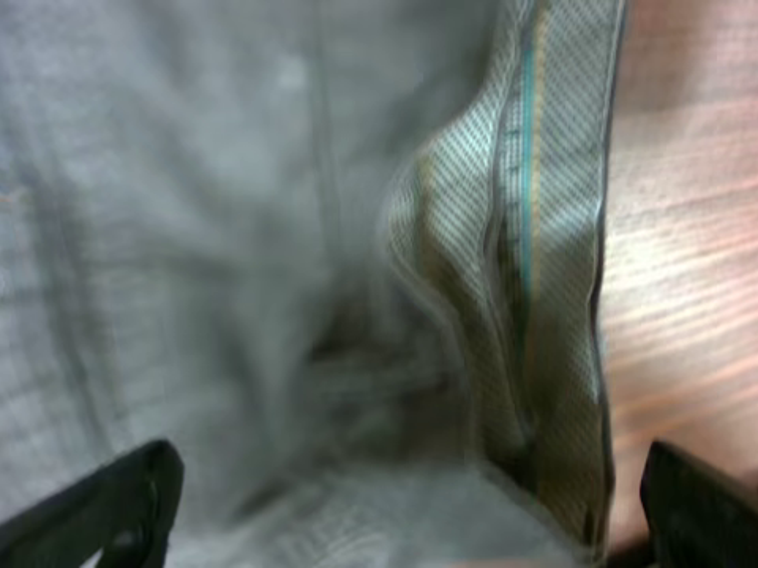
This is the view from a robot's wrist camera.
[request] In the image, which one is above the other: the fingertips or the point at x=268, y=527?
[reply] The fingertips.
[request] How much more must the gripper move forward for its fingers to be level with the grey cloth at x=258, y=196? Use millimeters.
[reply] 80 mm.
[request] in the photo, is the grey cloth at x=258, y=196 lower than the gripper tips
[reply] No.
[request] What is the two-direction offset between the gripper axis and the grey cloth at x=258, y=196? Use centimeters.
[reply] 4.6 cm to the left / 2.8 cm up.
